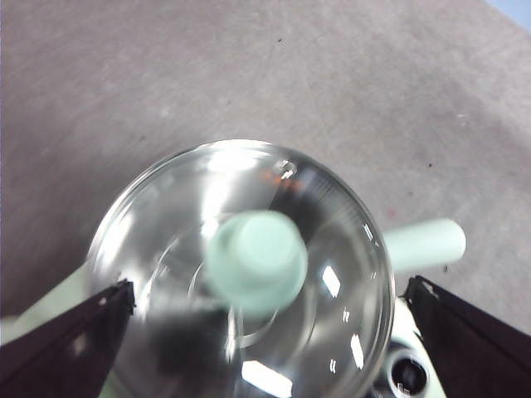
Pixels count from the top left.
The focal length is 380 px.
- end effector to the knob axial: 33 mm.
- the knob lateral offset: Left: 7 mm.
